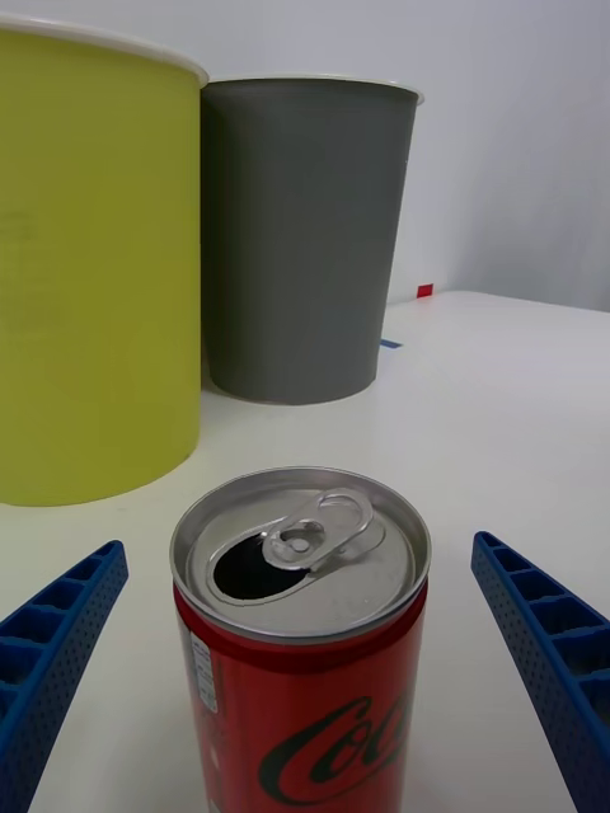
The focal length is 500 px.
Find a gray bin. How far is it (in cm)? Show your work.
Location: (299, 219)
Edges: (310, 78), (310, 402)
Span in pixels = 402 - 78 = 324 px
Physical span ≈ 23.0 cm
Distance = focal length · physical span / span in pixels = 500 · 23.0 / 324 = 35.5 cm
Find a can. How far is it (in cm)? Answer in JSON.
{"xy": [301, 628], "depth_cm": 8.2}
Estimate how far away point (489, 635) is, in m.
0.20
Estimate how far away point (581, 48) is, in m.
0.87
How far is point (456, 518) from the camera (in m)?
0.28
